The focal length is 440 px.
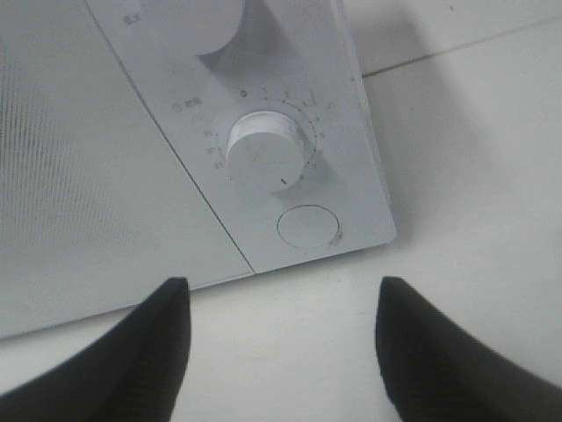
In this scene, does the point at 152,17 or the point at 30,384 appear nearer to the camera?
the point at 30,384

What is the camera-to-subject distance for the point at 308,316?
26.6 centimetres

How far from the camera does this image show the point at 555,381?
19.3 centimetres

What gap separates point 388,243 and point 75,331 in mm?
239

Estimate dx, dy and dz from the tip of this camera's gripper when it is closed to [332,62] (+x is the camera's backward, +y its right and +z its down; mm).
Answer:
(-71, 22, -88)

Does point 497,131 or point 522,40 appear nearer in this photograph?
point 497,131

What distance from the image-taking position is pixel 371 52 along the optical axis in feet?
1.664

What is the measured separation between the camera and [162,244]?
27.3 cm

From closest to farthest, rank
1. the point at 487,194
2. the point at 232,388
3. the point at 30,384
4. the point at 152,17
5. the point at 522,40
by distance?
1. the point at 30,384
2. the point at 152,17
3. the point at 232,388
4. the point at 487,194
5. the point at 522,40

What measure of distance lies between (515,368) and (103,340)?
2.96 inches

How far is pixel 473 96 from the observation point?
37.7 centimetres

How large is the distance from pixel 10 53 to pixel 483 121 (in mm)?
318

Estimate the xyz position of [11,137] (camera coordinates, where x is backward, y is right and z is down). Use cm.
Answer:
(-22.6, -13.7, -2.9)

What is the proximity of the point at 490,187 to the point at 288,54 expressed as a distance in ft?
0.588

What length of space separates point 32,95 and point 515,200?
0.278 m

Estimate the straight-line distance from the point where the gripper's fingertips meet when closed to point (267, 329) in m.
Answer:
0.159

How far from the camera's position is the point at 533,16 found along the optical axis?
44.5cm

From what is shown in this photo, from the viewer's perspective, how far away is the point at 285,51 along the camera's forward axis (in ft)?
0.618

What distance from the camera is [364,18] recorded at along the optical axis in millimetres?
594

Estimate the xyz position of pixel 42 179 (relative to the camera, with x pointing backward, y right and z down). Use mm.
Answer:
(-243, -131, -8)

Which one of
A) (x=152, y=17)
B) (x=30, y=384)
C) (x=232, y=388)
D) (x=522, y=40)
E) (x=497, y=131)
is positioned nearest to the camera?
(x=30, y=384)

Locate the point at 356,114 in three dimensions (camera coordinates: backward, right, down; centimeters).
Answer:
(-20.8, 3.6, -3.7)

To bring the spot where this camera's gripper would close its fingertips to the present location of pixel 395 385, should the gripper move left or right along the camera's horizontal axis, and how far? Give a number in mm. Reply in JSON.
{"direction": "right", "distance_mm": 27}

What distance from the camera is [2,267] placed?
0.286 metres

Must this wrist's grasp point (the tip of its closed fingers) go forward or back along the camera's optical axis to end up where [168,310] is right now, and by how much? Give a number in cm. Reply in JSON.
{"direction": "back", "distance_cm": 2.0}

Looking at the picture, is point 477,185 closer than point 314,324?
No

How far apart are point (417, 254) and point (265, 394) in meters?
0.121
